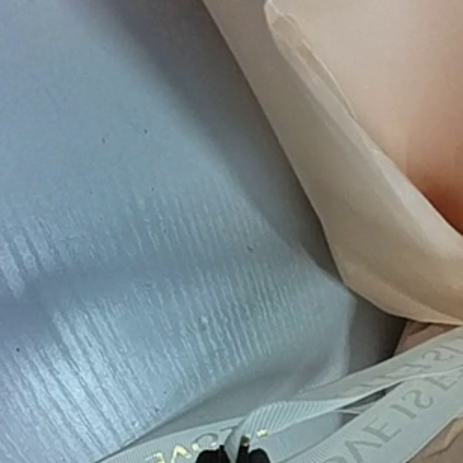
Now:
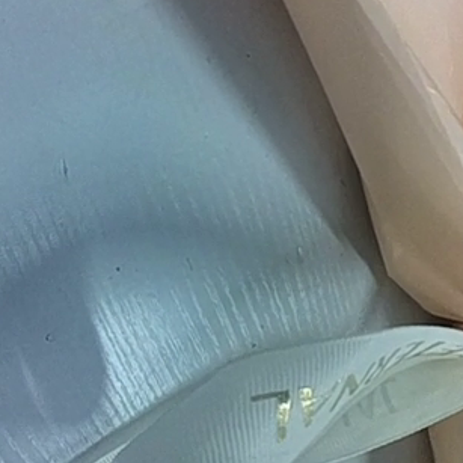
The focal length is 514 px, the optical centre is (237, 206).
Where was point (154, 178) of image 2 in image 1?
[50, 269]
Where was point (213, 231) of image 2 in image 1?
[111, 313]
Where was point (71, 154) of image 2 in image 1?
out of view
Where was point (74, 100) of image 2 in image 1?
out of view
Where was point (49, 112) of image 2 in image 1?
out of view
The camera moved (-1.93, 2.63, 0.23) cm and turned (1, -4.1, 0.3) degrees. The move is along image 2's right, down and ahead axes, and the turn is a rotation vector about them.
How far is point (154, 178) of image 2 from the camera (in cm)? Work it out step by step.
Same point in image 1: (50, 269)
Lens distortion: too large to triangulate
Estimated depth ~ 13.1 cm
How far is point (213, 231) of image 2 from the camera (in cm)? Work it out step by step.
Same point in image 1: (111, 313)
Lens distortion: too large to triangulate
Estimated depth ~ 14.1 cm
